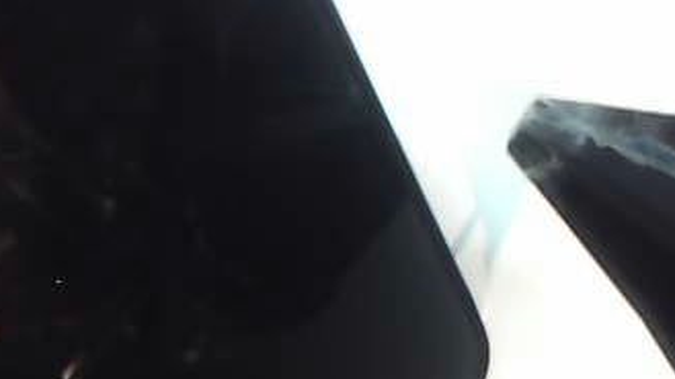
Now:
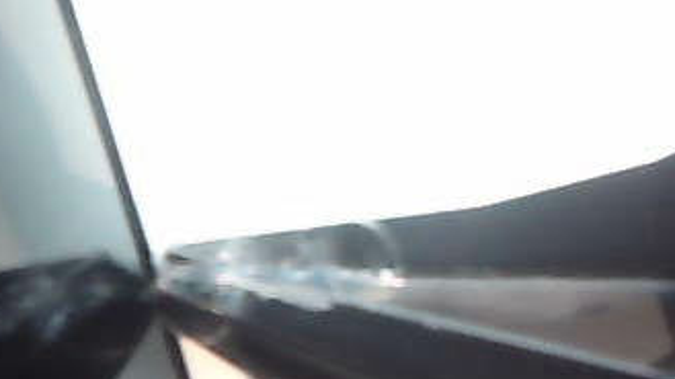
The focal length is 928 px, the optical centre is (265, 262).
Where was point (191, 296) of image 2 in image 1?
moved
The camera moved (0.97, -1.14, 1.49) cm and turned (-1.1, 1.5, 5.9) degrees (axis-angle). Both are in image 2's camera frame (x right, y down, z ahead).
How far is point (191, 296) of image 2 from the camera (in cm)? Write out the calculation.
Same point in image 1: it moved, so can't triangulate
Depth ≈ 11.0 cm
